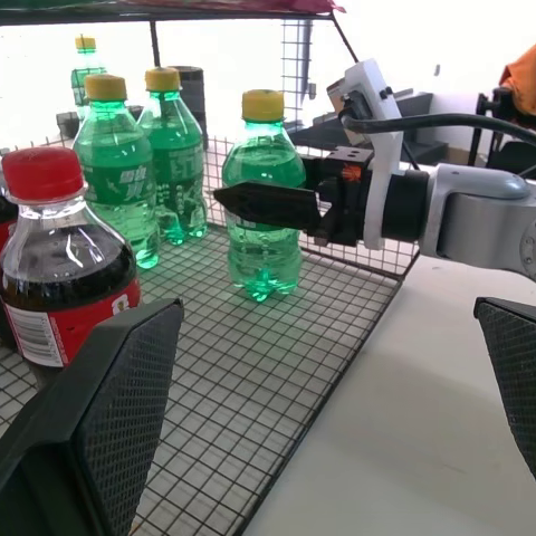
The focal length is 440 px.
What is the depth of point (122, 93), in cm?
32.9
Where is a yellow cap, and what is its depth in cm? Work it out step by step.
Pixel: (264, 106)
Endpoints: (242, 105), (283, 105)
Span in pixels = 283 − 242 = 41 px
Real span ≈ 2.6 cm
Distance from the camera = focal length × real span ÷ span in pixels = 440 × 2.6 ÷ 41 = 27.9 cm
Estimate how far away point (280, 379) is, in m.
0.294
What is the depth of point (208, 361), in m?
0.306
